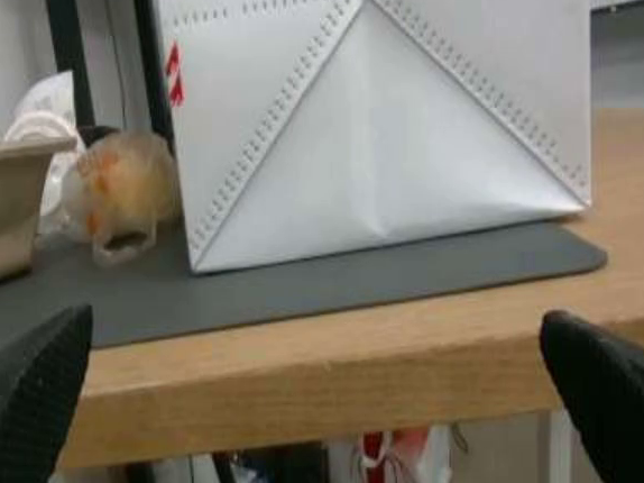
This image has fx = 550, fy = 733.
I'd like the distance from the camera to the spot at (x=297, y=275). Answer in a sentence.
The spot at (x=297, y=275) lies at roughly 0.241m from the camera.
Please determine whether the spot at (x=426, y=326) is closer to the camera than the spot at (x=233, y=142). Answer yes or no.
Yes
Can you tell how far the spot at (x=148, y=16) is from the camera? Answer in a sentence.
The image puts the spot at (x=148, y=16) at a depth of 1.367m.
